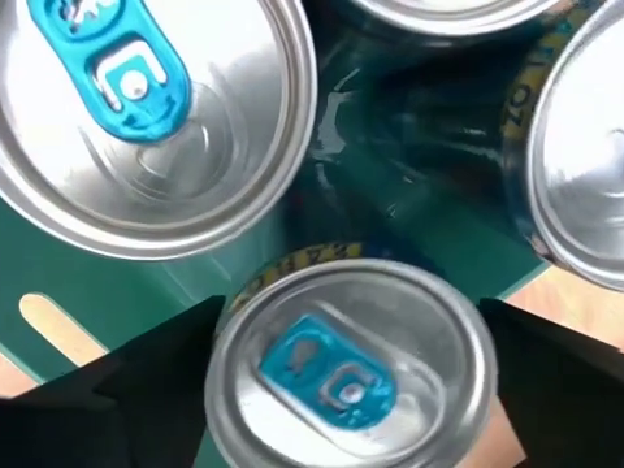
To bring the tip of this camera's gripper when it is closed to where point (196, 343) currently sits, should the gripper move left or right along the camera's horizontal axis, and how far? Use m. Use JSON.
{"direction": "left", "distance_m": 0.033}

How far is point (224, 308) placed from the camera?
0.10 m

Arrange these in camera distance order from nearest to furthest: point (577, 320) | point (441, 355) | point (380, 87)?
point (441, 355), point (380, 87), point (577, 320)

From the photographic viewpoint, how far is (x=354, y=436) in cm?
8.2

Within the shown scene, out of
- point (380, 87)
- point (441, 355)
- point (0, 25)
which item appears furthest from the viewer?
point (380, 87)

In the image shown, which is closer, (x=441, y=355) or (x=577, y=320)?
(x=441, y=355)

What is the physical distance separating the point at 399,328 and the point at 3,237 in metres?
0.14

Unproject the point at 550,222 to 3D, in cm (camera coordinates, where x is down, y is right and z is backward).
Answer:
(-0.2, 4.0, -6.9)

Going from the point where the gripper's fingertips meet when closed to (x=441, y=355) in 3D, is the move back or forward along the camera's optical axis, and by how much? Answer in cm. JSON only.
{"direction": "back", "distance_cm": 2.9}

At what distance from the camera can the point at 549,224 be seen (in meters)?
0.07

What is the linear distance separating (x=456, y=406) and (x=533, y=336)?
2.0cm

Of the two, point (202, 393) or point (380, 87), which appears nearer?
point (202, 393)

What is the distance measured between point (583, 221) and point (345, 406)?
0.174 ft

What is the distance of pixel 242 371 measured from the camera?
0.08 m

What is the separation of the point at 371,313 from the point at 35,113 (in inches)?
2.49

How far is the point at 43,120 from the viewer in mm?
63

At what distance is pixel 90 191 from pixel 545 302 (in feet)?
0.76

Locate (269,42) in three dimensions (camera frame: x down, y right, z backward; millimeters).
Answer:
(-28, -6, -62)

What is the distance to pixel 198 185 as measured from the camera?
67 millimetres

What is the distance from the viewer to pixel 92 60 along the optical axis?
0.198ft

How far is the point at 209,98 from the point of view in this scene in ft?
0.21

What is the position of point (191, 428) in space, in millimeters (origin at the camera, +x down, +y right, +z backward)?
(38, -23, -81)

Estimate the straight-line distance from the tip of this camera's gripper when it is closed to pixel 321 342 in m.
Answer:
0.04

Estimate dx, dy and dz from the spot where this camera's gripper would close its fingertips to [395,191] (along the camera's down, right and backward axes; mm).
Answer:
(-39, 29, -92)

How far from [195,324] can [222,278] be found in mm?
128

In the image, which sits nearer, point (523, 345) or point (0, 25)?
point (0, 25)

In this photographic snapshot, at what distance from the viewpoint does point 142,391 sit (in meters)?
0.06
